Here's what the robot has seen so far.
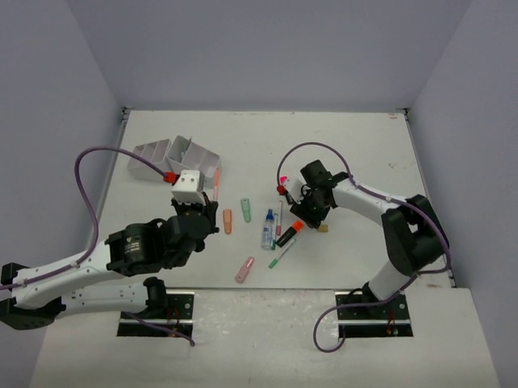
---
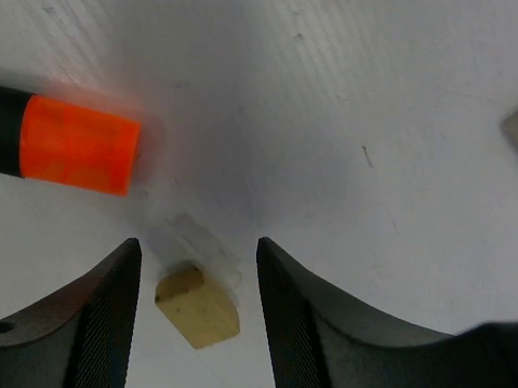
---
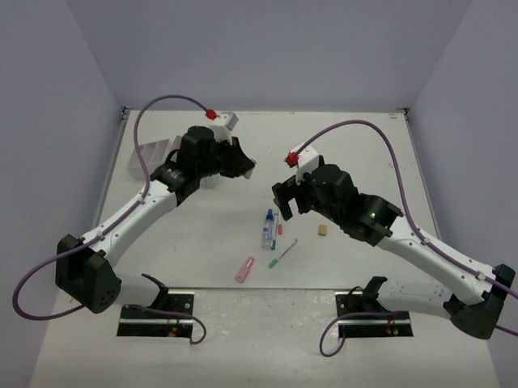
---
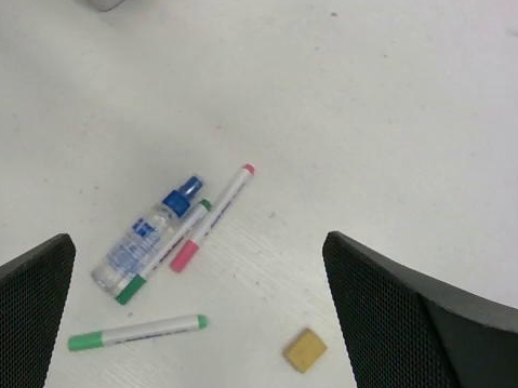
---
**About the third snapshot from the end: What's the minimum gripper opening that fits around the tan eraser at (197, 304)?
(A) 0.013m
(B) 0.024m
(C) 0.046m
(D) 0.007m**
(B)

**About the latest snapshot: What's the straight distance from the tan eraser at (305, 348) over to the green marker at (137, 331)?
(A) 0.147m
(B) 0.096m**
(A)

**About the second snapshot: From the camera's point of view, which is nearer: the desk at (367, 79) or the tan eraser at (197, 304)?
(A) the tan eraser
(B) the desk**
(B)

